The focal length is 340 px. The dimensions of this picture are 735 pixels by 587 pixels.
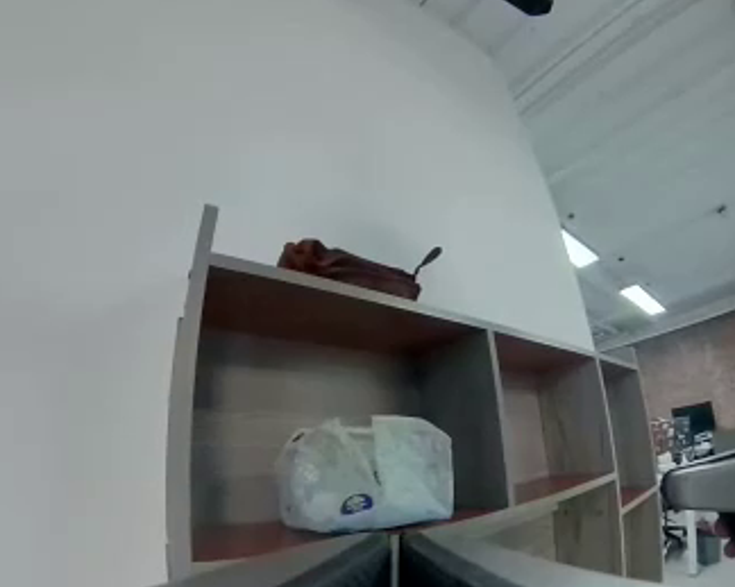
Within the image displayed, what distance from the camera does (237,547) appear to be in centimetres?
20.9

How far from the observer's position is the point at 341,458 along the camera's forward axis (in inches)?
10.52

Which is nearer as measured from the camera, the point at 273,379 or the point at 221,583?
the point at 221,583

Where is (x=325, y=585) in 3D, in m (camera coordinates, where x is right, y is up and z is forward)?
(-0.011, -0.066, 0.060)

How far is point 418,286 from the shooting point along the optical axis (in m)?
0.355

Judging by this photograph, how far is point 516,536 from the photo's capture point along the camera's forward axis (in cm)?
44.7

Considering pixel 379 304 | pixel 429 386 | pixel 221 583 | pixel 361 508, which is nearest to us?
pixel 221 583

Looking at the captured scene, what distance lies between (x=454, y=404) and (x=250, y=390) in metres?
0.248

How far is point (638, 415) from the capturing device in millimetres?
626

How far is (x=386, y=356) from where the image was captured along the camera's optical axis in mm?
464

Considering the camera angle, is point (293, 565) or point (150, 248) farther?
point (150, 248)

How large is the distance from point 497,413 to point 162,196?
465 millimetres

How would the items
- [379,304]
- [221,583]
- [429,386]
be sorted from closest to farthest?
[221,583] < [379,304] < [429,386]

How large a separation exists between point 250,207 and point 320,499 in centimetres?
35.6

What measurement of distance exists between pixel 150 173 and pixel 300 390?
32.2 cm

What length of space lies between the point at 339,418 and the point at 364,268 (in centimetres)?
18.8

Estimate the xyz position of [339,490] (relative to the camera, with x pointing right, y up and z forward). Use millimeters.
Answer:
(-25, -158, 246)

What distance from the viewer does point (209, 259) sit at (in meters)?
0.256

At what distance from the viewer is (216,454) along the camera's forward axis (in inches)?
12.00

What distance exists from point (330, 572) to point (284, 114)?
1.996 ft

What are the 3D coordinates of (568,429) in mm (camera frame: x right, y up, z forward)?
(378, -244, 541)

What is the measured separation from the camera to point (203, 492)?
0.915ft

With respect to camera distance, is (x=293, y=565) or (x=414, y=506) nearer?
(x=293, y=565)
